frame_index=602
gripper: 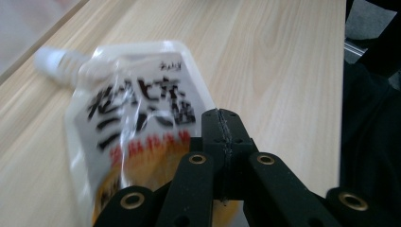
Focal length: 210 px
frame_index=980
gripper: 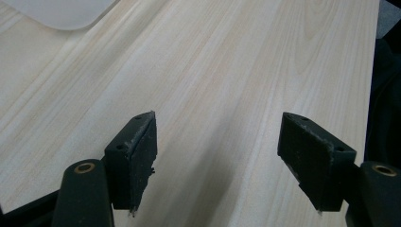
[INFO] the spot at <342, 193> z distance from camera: 7.0 centimeters
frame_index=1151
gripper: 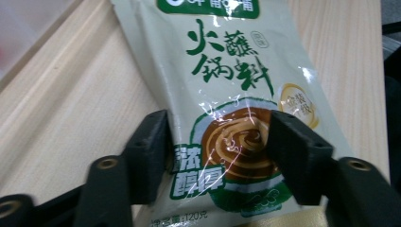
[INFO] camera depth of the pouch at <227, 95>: 10.8 centimeters
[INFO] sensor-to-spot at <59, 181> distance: 9.7 centimeters
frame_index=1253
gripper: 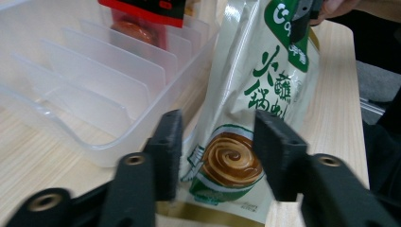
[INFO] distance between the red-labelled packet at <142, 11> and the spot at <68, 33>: 8.8 centimeters
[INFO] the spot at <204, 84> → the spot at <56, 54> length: 16.6 centimeters
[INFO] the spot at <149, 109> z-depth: 17.3 centimeters
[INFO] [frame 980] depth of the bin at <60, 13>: 14.2 centimeters
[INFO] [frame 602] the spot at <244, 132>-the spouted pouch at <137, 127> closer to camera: The spot at <244, 132>
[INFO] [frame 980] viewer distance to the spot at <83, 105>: 12.7 centimeters
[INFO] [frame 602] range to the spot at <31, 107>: 12.2 centimeters
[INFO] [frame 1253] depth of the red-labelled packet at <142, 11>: 19.8 centimeters
